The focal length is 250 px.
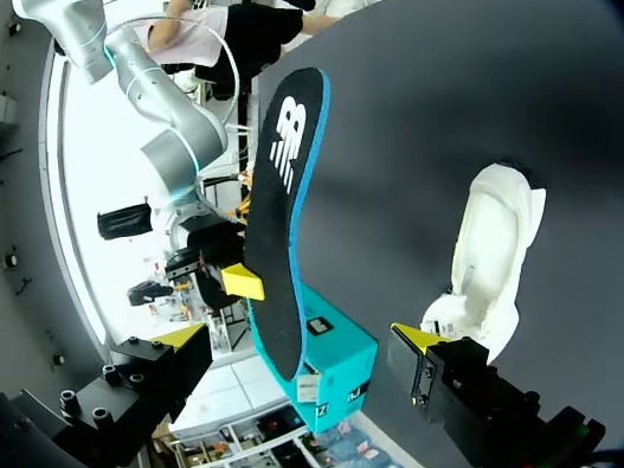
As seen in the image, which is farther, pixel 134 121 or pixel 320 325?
pixel 134 121

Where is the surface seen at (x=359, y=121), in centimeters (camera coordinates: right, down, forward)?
(9.1, -21.3, 43.5)

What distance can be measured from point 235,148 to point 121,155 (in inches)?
56.88

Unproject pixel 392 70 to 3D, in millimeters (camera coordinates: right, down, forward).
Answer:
(138, -274, 340)

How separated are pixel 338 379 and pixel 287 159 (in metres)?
0.466

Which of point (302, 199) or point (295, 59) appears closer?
point (302, 199)

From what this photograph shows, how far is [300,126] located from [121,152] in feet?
10.175

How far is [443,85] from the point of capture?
277mm

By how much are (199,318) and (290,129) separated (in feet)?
11.960

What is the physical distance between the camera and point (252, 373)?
9.380 ft

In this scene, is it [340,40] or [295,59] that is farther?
[295,59]

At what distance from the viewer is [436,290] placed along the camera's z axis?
0.361 meters

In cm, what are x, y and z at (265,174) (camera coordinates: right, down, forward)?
(-3.1, -4.0, 16.5)

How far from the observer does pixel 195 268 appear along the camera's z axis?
0.253 meters

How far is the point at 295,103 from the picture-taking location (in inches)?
5.37

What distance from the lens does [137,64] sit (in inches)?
12.46

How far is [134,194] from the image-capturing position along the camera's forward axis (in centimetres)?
239.2

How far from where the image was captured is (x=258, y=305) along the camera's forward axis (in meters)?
0.220

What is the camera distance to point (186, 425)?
1942mm

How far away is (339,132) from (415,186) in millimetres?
212

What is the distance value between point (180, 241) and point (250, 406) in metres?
2.947

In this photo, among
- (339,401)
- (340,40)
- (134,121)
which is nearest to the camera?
(340,40)

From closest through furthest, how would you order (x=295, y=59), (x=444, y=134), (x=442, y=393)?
(x=442, y=393) → (x=444, y=134) → (x=295, y=59)
